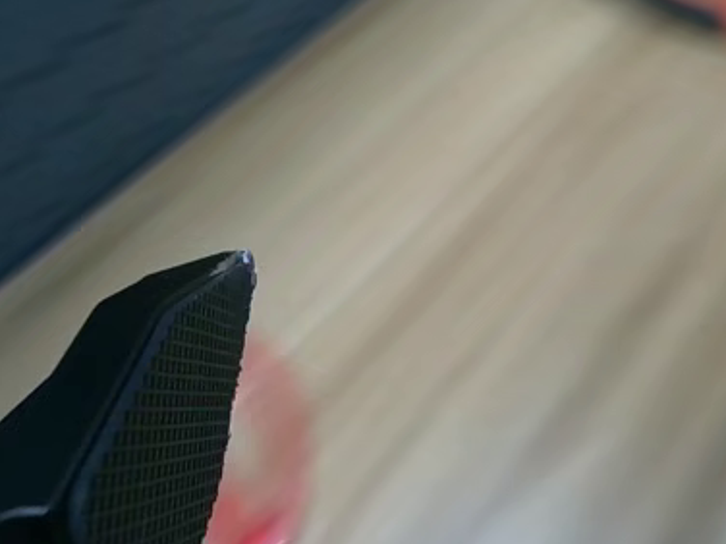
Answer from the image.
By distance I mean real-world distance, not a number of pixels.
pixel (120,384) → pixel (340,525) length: 6.6 inches
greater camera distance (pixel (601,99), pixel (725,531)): pixel (601,99)
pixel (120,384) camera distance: 2.8 inches
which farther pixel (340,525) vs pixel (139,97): pixel (139,97)
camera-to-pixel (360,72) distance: 12.2 inches
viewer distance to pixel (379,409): 9.5 inches
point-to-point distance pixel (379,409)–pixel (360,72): 5.6 inches
